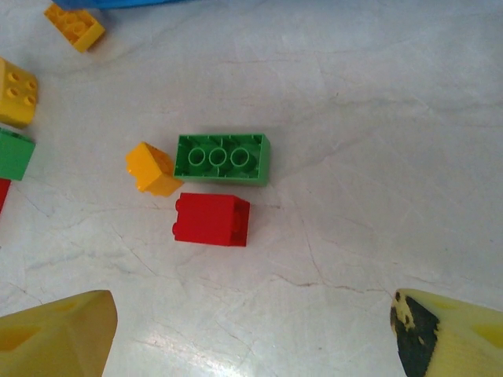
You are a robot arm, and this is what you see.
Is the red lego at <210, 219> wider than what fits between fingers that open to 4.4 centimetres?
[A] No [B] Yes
[A] No
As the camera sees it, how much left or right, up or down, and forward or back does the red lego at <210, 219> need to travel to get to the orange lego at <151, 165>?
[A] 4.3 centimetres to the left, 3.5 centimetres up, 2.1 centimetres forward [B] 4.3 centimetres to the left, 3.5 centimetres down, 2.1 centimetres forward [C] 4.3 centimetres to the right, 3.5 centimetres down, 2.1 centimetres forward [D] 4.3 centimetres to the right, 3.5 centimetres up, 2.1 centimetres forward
[A] 4.3 centimetres to the left, 3.5 centimetres up, 2.1 centimetres forward
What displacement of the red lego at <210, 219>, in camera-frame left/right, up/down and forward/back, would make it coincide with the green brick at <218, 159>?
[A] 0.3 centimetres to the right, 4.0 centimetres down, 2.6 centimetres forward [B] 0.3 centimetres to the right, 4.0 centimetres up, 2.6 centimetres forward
[B] 0.3 centimetres to the right, 4.0 centimetres up, 2.6 centimetres forward
